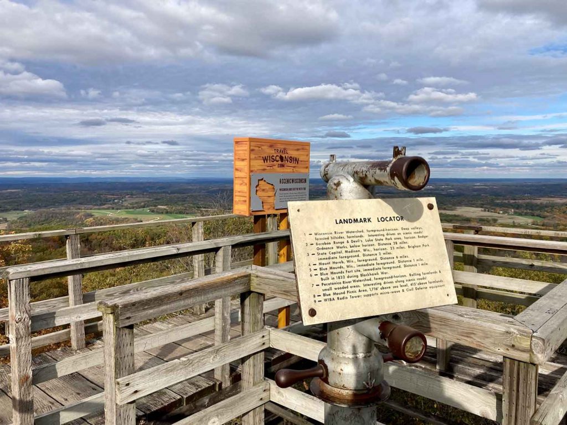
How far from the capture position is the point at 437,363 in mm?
4289

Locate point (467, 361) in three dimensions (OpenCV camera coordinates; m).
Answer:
(1.93, 1.56, 4.51)

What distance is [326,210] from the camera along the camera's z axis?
1.46 m

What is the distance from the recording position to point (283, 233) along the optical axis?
4.23 meters

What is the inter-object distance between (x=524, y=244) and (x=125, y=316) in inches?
147

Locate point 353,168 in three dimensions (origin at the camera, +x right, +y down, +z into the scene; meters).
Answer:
(0.25, -0.16, 1.54)

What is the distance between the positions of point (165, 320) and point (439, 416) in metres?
3.66

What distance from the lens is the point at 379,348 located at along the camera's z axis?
15.9ft

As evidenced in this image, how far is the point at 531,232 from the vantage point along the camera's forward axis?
5.88 meters

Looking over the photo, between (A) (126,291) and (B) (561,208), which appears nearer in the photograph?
(A) (126,291)

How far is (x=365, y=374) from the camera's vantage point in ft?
4.98

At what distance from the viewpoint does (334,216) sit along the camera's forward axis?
1.46 m

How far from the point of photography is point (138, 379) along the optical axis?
6.35ft

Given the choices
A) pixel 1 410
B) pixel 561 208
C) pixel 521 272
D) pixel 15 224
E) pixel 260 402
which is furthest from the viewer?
pixel 561 208

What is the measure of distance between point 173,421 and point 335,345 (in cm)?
269

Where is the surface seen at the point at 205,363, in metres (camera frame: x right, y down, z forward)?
(-0.41, 0.79, 2.24)

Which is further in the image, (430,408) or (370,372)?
(430,408)

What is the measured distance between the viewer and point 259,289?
240 cm

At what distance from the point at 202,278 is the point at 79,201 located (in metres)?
49.4

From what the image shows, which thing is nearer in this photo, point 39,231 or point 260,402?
point 260,402

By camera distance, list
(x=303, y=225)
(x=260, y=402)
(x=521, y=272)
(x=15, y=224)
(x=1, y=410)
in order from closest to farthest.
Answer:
(x=303, y=225) < (x=260, y=402) < (x=1, y=410) < (x=521, y=272) < (x=15, y=224)

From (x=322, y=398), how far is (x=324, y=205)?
2.30 feet

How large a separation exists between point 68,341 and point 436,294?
625 centimetres
